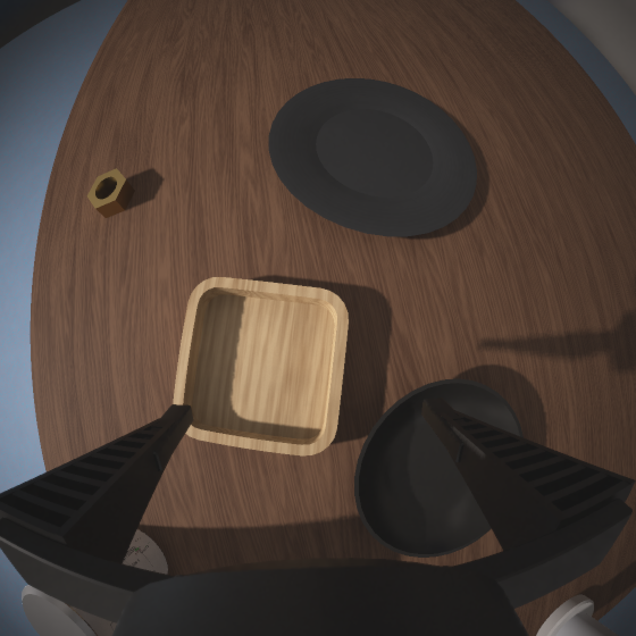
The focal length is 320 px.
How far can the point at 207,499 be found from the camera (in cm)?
20.8

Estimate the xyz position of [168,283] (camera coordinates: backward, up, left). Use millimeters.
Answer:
(-238, 28, 121)

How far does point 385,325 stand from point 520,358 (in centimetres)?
13.1

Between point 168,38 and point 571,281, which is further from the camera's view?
point 168,38

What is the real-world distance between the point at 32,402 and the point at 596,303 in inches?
67.26

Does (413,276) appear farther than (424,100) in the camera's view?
No

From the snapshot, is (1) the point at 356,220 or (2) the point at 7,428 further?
(2) the point at 7,428

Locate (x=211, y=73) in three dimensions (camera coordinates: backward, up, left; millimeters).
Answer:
(-287, 291, 126)

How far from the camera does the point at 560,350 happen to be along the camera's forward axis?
0.245 m

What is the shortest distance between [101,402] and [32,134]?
2.257 metres

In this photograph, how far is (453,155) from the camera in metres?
0.264

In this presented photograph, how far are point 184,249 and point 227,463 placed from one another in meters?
0.173

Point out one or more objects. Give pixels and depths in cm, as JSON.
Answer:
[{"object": "nut", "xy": [106, 187], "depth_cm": 24.2}, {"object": "plate", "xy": [373, 157], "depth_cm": 26.5}, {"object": "bowl", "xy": [423, 475], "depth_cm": 21.6}, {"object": "tray", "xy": [262, 365], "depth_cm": 22.7}]

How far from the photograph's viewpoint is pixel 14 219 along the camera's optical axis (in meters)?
1.083

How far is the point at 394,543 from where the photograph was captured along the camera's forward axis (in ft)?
0.604

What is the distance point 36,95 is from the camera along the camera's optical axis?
4.161 ft

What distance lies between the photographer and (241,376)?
0.738ft

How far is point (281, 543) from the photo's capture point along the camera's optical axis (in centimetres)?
20.4
